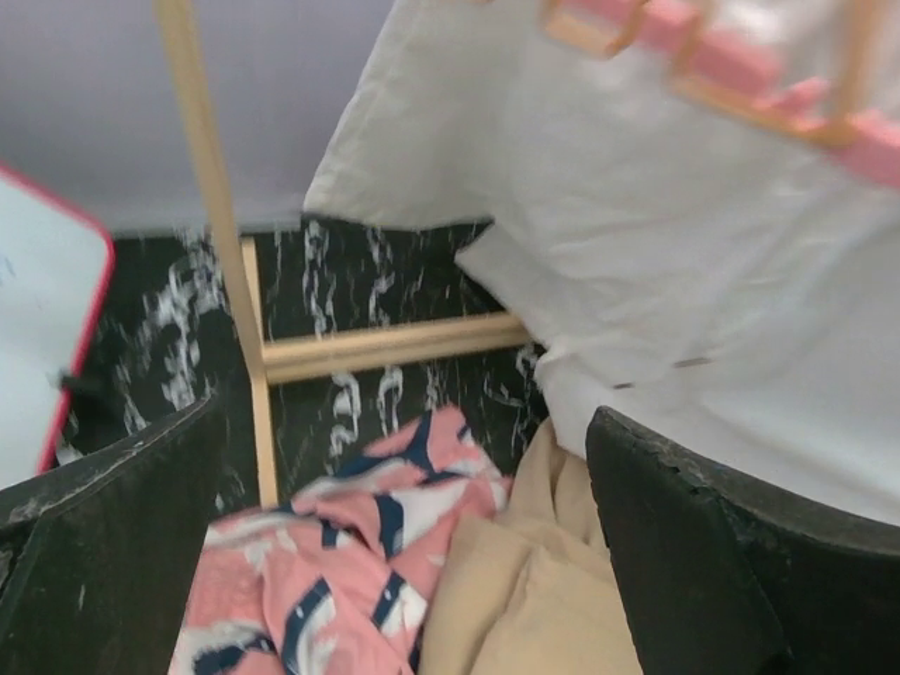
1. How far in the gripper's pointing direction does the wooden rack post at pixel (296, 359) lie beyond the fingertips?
8.7 in ahead.
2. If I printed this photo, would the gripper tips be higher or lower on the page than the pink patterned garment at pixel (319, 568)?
In the photo, the gripper tips appear higher than the pink patterned garment at pixel (319, 568).
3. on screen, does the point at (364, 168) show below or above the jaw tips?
In the picture, the point at (364, 168) is above the jaw tips.
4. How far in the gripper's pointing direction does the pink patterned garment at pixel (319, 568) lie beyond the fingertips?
2.3 in ahead.
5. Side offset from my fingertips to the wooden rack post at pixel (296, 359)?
Just about 3.6 in left.
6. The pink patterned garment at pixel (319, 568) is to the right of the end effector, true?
no
